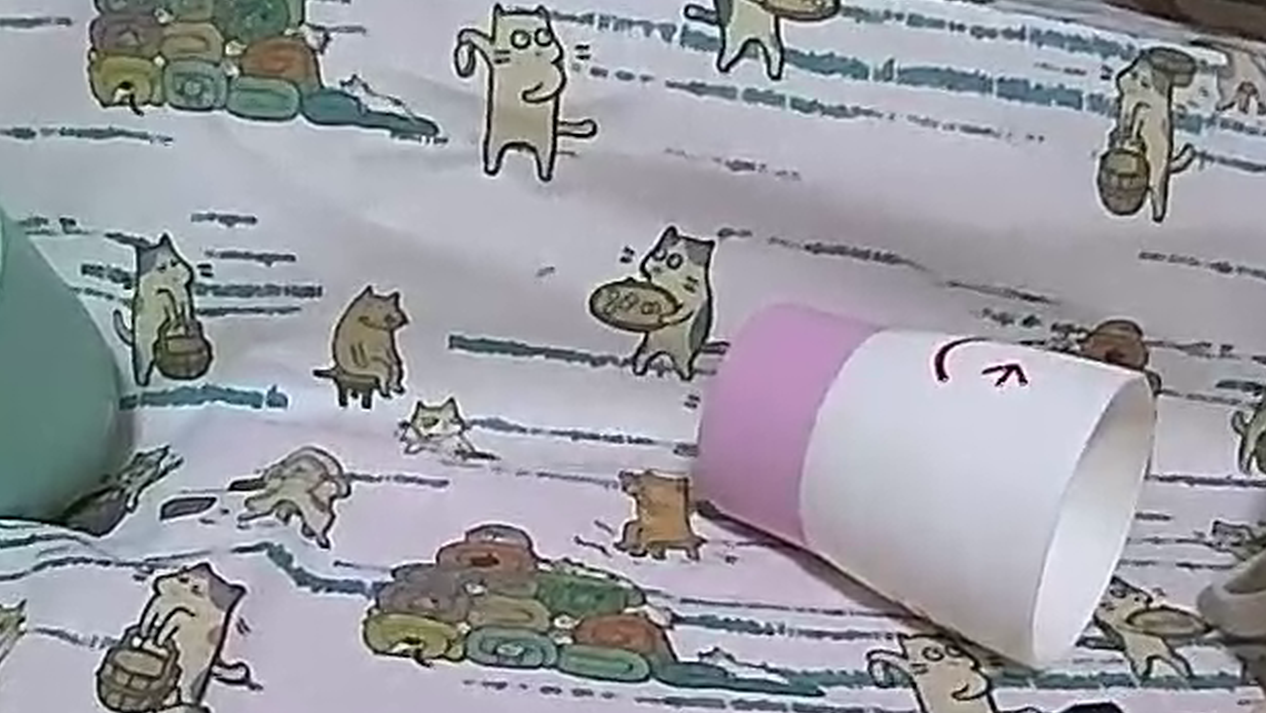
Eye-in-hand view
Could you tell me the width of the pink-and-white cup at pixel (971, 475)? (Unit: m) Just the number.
0.067

